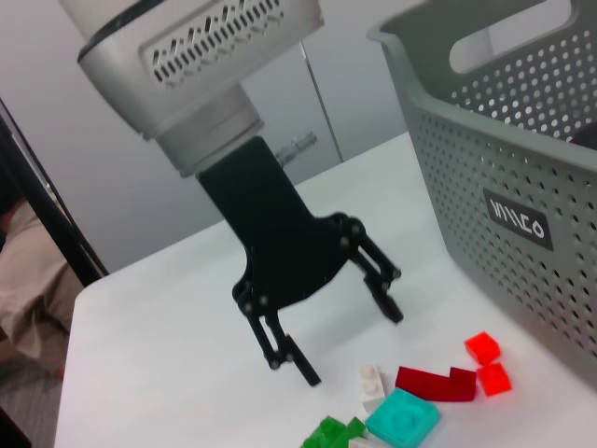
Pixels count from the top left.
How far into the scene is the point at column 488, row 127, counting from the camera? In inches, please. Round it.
About 11 inches
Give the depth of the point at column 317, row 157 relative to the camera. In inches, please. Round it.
About 32 inches
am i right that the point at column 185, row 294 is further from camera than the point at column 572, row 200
Yes
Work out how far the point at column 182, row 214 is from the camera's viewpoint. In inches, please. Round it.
About 32 inches
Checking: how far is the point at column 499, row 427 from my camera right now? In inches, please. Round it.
About 13 inches
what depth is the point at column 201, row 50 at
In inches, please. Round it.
About 11 inches
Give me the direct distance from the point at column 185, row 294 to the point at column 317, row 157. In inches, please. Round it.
About 13 inches
